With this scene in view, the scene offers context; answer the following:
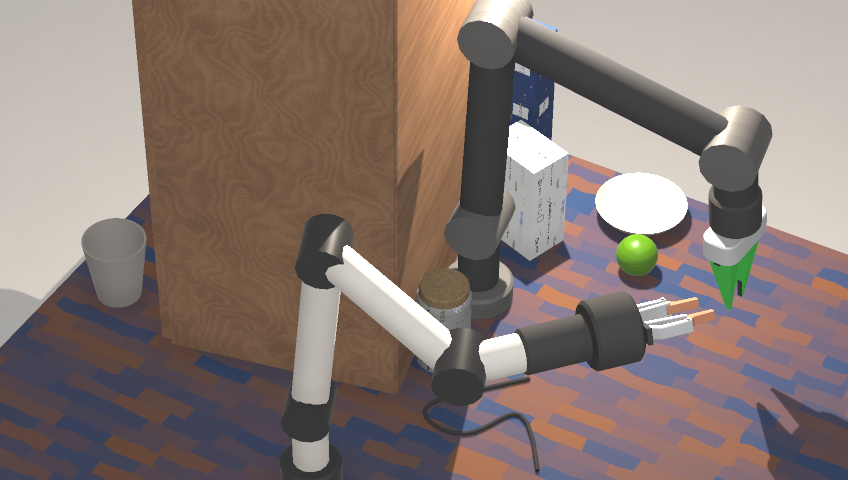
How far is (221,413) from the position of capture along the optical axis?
319.4 centimetres

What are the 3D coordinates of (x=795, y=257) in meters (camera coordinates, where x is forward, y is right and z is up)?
(3.418, 0.510, -0.024)

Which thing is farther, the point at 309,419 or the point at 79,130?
the point at 79,130

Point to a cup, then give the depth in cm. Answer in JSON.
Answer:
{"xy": [115, 260], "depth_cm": 326.5}

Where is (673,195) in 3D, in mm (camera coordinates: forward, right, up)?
(3486, 349, 62)

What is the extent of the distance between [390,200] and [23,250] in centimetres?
156.4

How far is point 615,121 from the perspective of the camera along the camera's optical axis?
468.2cm

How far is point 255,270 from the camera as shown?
10.324 ft

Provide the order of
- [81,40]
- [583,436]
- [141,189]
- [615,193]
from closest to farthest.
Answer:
[583,436]
[615,193]
[141,189]
[81,40]

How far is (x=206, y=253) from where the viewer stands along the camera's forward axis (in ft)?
10.345

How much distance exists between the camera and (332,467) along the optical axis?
308.0 cm

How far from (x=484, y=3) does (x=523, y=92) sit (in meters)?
0.354

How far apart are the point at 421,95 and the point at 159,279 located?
18.08 inches

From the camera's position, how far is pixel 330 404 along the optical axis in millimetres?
3014

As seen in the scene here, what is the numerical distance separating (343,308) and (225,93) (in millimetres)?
346

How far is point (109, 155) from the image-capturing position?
4600 mm

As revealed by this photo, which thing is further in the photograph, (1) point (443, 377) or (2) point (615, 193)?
(2) point (615, 193)

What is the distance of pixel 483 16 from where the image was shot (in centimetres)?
299.8
